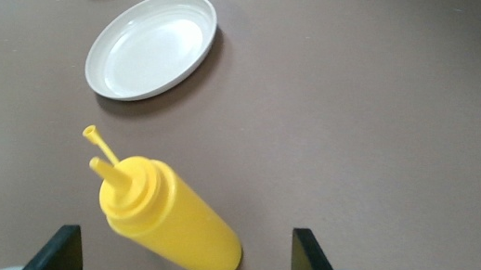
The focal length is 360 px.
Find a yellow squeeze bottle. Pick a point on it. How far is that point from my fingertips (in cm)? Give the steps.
Where the fingertips would meet: pixel (190, 236), depth ≈ 16.4 cm
Yellow squeeze bottle: pixel (149, 205), depth ≈ 19.4 cm
Forward = object depth - fingertip depth = 19.4 - 16.4 = 3.0 cm
Right of the fingertips ≈ -2.4 cm
Down from the fingertips ≈ -0.6 cm
Total distance = sqrt(forward^2 + right^2 + down^2) = sqrt(3.0^2 + (-2.4)^2 + (-0.6)^2) = 3.9 cm
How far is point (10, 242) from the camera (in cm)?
40.2
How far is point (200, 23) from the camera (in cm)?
50.3
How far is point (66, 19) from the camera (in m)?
0.671
